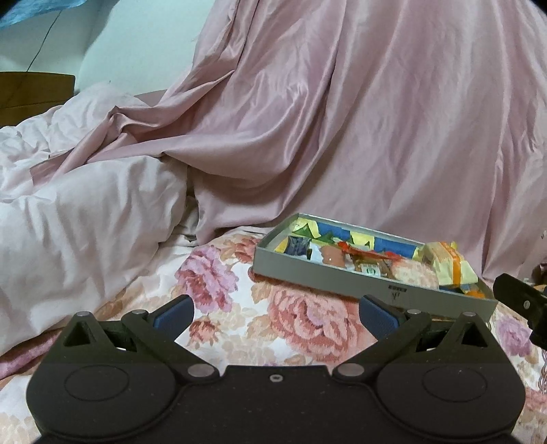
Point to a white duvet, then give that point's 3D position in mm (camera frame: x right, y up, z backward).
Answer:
(68, 211), at (-239, 27, -221)

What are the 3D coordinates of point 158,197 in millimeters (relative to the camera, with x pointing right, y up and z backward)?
(-186, 60, -370)

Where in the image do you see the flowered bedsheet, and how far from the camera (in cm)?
(239, 324), 32.6 cm

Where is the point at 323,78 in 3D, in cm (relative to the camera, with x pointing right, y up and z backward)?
(10.1, 33.7, -46.7)

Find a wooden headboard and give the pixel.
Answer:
(29, 89)

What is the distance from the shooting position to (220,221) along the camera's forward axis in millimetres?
476

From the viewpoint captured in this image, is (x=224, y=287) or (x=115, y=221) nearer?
(x=115, y=221)

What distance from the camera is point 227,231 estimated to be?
494 mm

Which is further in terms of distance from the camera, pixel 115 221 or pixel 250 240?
pixel 250 240

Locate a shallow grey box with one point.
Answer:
(342, 282)

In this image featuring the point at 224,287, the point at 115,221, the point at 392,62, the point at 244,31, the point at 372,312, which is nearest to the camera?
the point at 372,312

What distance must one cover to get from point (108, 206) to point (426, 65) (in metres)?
0.737

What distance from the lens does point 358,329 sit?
12.31 inches

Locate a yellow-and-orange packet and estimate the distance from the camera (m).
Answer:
(447,264), 0.343 m

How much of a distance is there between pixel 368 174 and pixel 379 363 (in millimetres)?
594

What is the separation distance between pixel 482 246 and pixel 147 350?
0.833 m

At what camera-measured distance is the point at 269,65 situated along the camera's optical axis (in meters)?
0.499

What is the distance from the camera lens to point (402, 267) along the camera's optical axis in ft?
1.021

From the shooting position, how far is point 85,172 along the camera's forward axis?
0.857 ft

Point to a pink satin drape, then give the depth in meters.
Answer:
[342,118], 0.499 meters

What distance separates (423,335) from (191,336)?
0.283 meters

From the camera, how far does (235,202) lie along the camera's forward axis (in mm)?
514

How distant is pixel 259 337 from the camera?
31.2 centimetres
